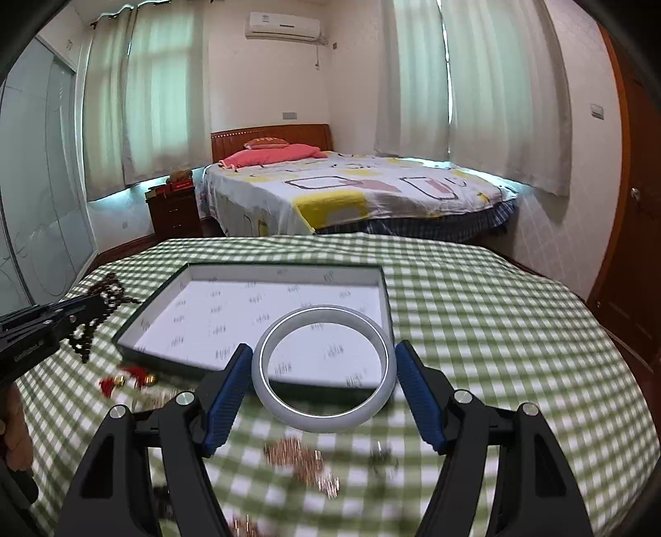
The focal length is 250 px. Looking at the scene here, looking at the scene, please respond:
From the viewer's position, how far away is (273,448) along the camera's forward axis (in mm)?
175

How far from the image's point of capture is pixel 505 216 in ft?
3.658

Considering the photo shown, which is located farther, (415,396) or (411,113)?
(411,113)

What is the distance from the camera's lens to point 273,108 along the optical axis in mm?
2255

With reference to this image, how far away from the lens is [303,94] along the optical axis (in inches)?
91.46

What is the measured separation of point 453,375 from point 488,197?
1.225 metres

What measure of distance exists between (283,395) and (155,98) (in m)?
2.751

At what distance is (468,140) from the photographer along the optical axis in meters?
1.277

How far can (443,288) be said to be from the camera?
0.367 metres

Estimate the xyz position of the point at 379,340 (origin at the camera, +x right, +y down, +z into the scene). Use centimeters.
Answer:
(2.9, 2.9, 12.5)

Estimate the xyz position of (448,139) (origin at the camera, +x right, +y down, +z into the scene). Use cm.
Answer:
(92.9, -106.5, 146.6)

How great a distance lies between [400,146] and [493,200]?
103.5 centimetres

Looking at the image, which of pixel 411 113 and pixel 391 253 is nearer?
pixel 391 253

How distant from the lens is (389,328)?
25.7 cm

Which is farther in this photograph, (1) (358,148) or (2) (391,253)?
(1) (358,148)

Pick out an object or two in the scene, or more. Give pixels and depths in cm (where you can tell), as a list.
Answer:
- green checked tablecloth [495,330]: 27.7 cm
- bed [351,194]: 67.3 cm
- pale jade bangle [264,384]
- small ring [382,454]
- rose-gold chain [301,454]
- beads [84,343]

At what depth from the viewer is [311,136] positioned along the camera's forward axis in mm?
2576

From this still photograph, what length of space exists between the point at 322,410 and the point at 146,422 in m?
0.174
